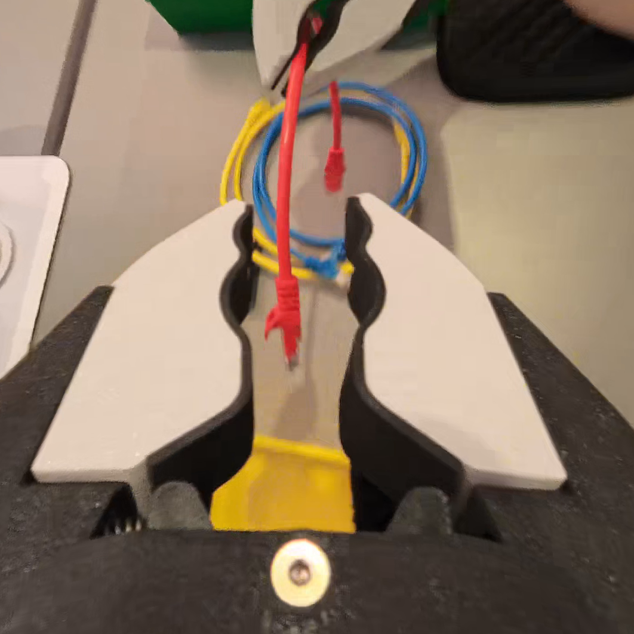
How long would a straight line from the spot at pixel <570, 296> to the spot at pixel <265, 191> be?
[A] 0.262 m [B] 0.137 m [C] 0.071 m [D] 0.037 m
[A]
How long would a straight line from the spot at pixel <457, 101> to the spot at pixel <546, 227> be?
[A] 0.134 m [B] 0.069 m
[A]
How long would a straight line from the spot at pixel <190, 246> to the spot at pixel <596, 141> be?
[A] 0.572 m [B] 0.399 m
[B]
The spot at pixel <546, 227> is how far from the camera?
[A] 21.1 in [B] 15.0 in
[B]
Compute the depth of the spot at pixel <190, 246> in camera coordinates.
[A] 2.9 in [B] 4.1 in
[B]
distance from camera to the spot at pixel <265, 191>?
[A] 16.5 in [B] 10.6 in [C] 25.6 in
[A]
